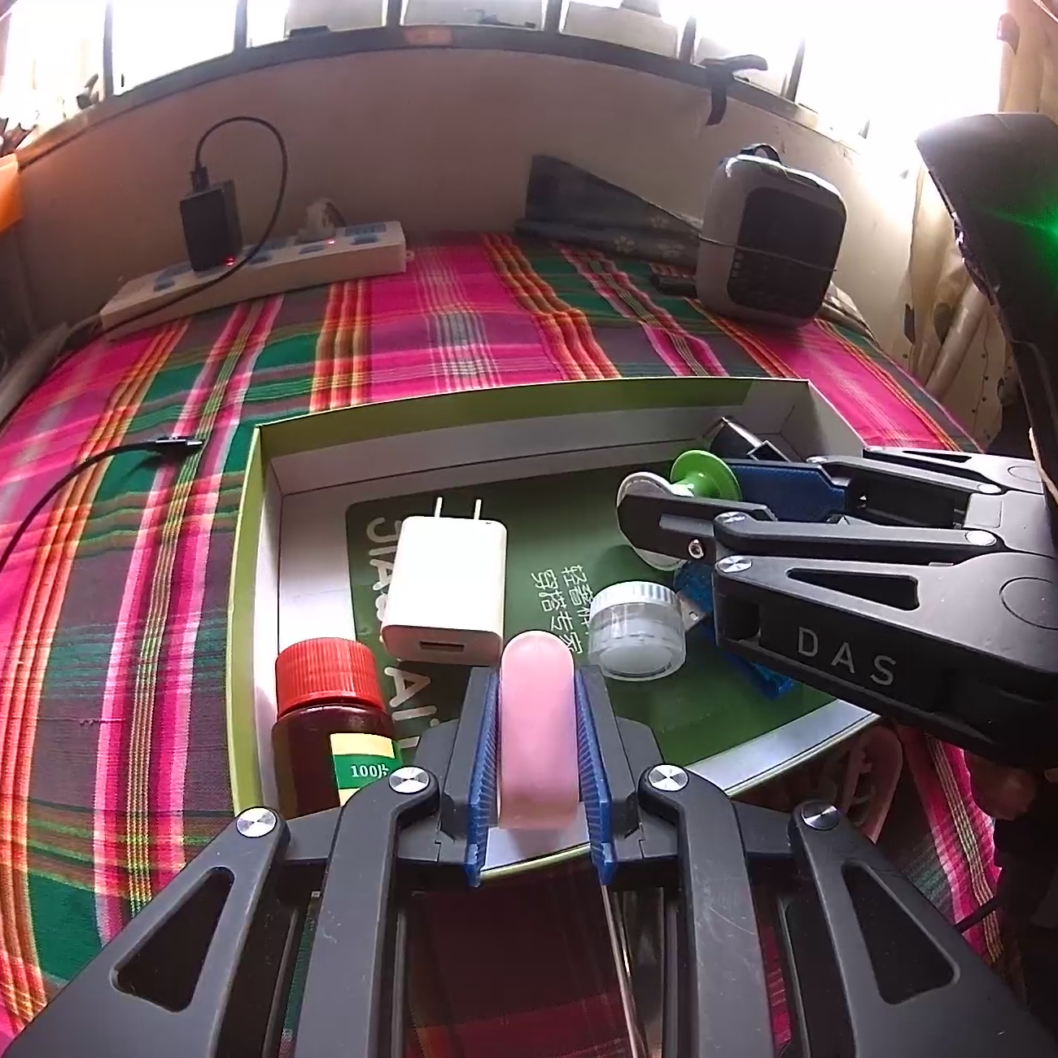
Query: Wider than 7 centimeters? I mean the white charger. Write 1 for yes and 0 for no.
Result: 0
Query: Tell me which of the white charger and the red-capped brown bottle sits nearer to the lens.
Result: the red-capped brown bottle
